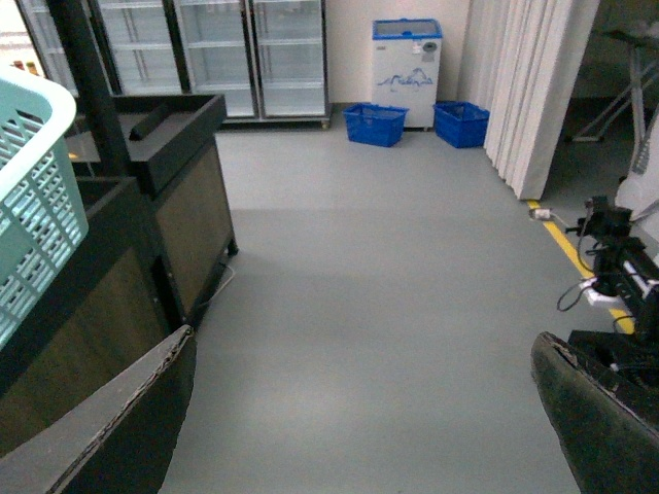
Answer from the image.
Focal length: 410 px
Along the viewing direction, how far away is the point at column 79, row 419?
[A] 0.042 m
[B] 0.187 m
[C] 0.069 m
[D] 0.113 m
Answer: [C]
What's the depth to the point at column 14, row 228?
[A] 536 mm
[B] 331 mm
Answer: [B]
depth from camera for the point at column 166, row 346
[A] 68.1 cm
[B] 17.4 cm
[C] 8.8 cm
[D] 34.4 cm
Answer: [C]
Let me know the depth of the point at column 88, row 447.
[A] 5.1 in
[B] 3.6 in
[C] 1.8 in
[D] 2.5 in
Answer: [D]
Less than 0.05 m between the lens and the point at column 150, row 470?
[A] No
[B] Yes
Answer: [A]
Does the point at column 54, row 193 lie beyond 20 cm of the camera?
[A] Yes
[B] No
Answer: [A]
